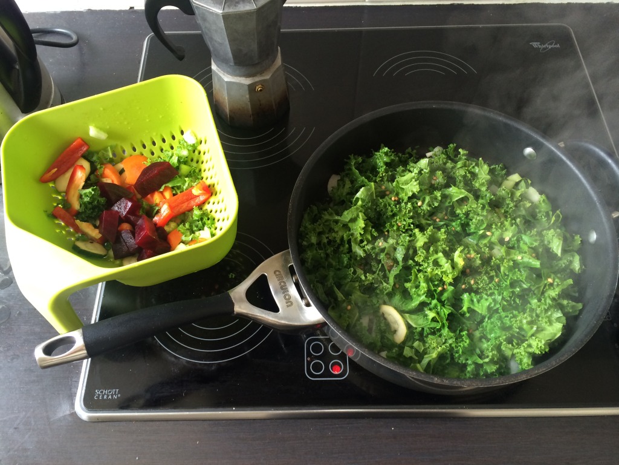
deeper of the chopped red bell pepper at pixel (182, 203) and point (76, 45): Point (76, 45)
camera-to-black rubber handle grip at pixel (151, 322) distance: 51.1 centimeters
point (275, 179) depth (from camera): 65.3 centimeters
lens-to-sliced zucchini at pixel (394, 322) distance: 55.2 centimeters
